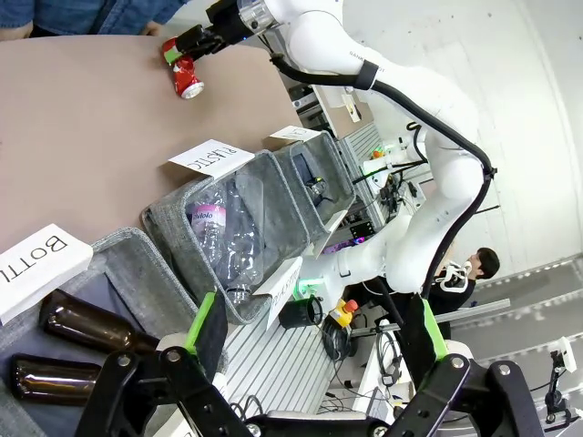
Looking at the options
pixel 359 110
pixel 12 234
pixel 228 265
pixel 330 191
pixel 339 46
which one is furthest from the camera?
pixel 359 110

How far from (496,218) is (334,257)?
2.623 metres

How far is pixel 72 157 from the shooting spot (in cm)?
37.0

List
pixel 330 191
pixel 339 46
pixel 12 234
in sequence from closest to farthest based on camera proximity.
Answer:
pixel 12 234 < pixel 339 46 < pixel 330 191

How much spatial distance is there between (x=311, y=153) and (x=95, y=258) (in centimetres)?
69.7

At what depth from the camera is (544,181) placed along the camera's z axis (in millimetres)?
2494

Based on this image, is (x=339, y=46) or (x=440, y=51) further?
(x=440, y=51)

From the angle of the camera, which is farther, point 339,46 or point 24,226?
point 339,46

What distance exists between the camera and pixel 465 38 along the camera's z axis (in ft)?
7.249

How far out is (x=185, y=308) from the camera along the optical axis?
1.282ft

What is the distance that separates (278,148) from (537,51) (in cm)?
281.7

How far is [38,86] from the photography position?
321mm

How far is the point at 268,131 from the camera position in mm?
814

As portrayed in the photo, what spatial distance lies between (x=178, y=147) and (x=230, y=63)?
0.341m

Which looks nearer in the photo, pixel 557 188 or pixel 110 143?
pixel 110 143

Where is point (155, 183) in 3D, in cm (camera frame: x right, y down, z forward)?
(-23.0, -8.3, 49.2)

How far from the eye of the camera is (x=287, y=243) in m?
0.700

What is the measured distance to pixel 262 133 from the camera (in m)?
0.790

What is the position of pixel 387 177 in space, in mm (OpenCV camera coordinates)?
(618, -401, 2193)

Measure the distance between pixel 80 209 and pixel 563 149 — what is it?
343.8cm

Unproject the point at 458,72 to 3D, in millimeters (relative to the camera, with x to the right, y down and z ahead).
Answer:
(1387, -1407, 2375)

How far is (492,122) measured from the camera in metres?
2.466

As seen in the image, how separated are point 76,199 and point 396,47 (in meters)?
2.872
